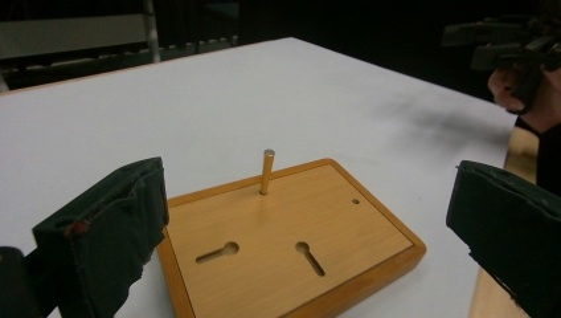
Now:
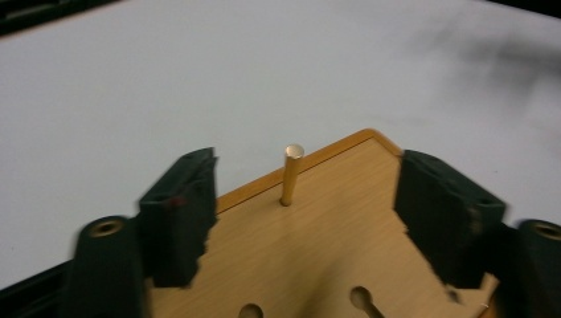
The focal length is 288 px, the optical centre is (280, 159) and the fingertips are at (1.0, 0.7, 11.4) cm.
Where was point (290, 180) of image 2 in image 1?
[266, 174]
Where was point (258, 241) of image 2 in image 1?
[241, 211]
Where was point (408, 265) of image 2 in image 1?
[338, 235]
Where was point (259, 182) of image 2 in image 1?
[248, 180]
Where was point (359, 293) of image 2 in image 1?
[302, 245]
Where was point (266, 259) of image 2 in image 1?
[245, 220]
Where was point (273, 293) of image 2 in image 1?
[246, 238]
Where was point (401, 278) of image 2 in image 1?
[331, 241]
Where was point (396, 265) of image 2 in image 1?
[330, 234]
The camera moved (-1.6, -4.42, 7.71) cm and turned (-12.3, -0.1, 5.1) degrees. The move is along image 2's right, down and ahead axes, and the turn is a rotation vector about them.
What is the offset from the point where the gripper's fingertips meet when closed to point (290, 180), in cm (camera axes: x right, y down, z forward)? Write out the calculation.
Same point in image 1: (266, 174)
Lens distortion: small
Without the rotation = (266, 174) rotated by (12.3, 0.1, -5.1) degrees = (265, 113)
Shift in y = 113 - 180 = -67 px
Pixels from centre = 113 - 159 = -46 px
Depth = (focal length · move down - pixels from centre · move ahead) / shift = (288 · (-4.42) - (-46) · 7.71) / (-67) = (-1272.96 - (-354.66)) / (-67) = -918.3 / (-67) = 13.7 cm
Right of the camera = (x - centre x) · depth / focal length = (290 - 280) · 13.7 / 288 = 0.5 cm
Down from the camera = (y - centre y) · depth / focal length = (180 - 159) · 13.7 / 288 = 1.0 cm
Offset = (right, down, depth) - fingertips = (0.5, 1.0, 13.7) - (1.0, 0.7, 11.4) = (-0.5, 0.3, 2.3) cm
Would closing now pinch that exact spot? no
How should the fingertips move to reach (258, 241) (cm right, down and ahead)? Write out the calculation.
Same point in image 1: (241, 211)
Lens distortion: small
Without the rotation = (241, 211) rotated by (12.3, 0.1, -5.1) degrees = (244, 152)
Shift in y = 152 - 241 = -89 px
Pixels from centre = 152 - 159 = -7 px
Depth = (focal length · move down - pixels from centre · move ahead) / shift = (288 · (-4.42) - (-7) · 7.71) / (-89) = (-1272.96 - (-53.97)) / (-89) = -1218.99 / (-89) = 13.7 cm
Right of the camera = (x - centre x) · depth / focal length = (258 - 280) · 13.7 / 288 = -1.0 cm
Down from the camera = (y - centre y) · depth / focal length = (241 - 159) · 13.7 / 288 = 3.9 cm
Offset = (right, down, depth) - fingertips = (-1.0, 3.9, 13.7) - (1.0, 0.7, 11.4) = (-2.0, 3.2, 2.3) cm
Would closing now pinch that exact spot? no
